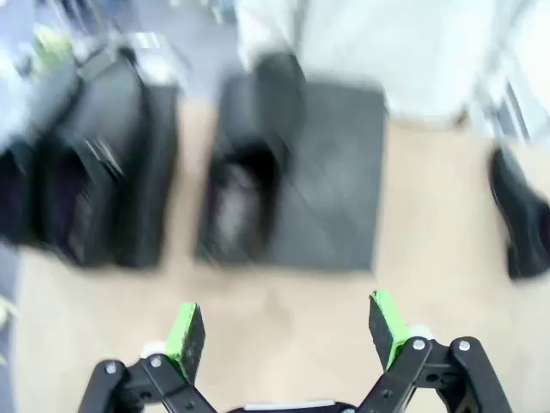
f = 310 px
Straight-line distance, the stand located at (332, 171) to the shoe located at (246, 176): 4 inches.
In camera coordinates, the stand located at (332, 171) has a depth of 14 inches.
The range from the camera to the shoe located at (246, 176) is 12 inches.
The picture puts the point at (437, 64) at a depth of 15 inches.
